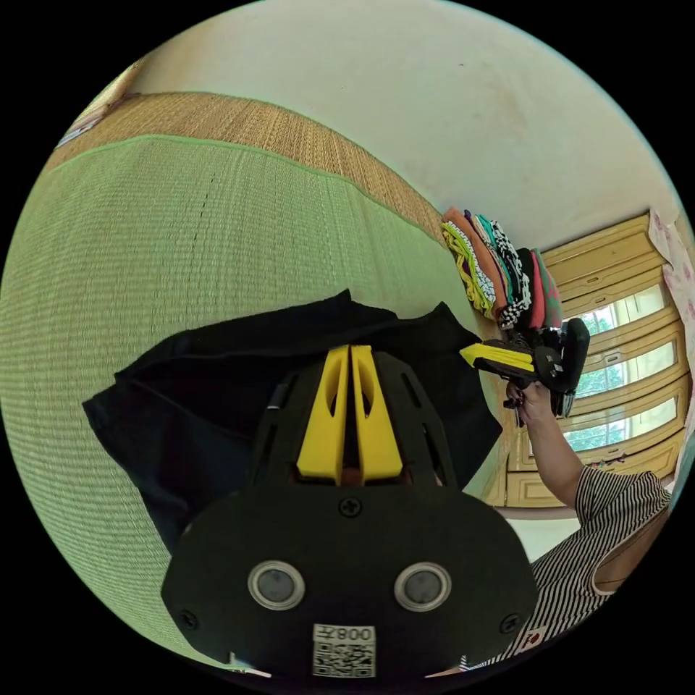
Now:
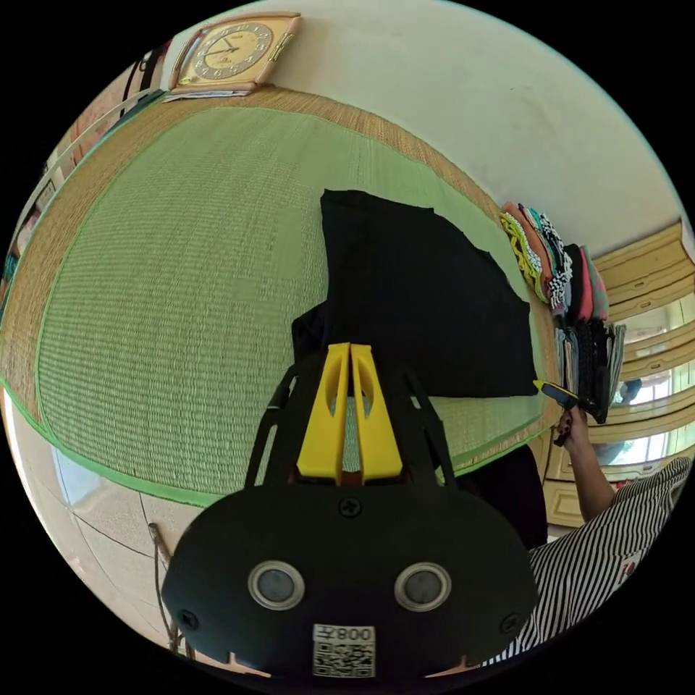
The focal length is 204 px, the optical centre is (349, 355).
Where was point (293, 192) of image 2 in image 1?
[188, 257]
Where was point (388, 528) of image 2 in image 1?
on the gripper
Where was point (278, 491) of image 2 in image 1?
on the gripper
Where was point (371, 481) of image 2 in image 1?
on the gripper
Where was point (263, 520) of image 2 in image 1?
on the gripper
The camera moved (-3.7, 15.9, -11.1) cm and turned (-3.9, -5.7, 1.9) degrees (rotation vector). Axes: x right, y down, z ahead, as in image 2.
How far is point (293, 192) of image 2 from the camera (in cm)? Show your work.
In image 1: (188, 257)
Lens distortion: too large to triangulate
Estimated depth: about 24.1 cm
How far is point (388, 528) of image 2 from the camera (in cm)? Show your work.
In image 1: it moves with the camera, so can't triangulate
Estimated depth: about 4.2 cm
